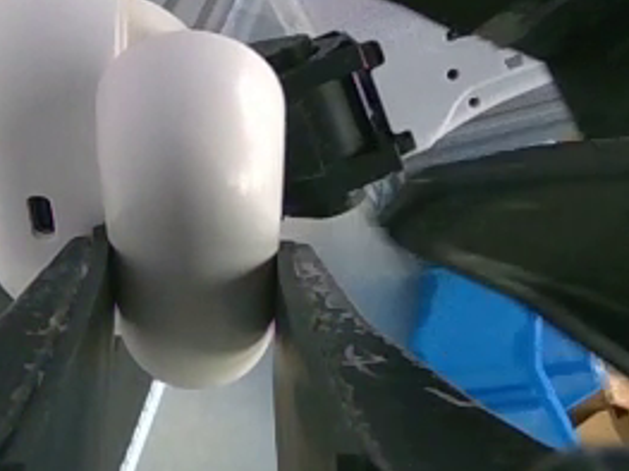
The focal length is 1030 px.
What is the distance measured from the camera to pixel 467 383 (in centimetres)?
86.5

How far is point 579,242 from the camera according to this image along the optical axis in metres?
0.148

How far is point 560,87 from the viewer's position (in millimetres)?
211

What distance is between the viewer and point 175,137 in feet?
0.391

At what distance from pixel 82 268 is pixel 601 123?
117 mm

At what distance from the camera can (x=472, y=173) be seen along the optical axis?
0.138m

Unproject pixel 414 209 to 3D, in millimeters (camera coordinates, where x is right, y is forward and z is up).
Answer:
(13, 138, 4)

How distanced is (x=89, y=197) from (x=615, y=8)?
11.7cm

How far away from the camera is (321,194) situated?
1.609 ft

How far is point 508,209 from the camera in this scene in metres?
0.139

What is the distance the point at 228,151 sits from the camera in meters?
0.121

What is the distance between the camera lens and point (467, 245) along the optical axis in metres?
0.144

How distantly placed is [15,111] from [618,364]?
103 millimetres

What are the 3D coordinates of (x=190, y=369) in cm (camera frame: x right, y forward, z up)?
(-1.7, 14.1, -1.8)

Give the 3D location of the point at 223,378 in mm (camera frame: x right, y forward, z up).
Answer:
(-13, 144, -20)
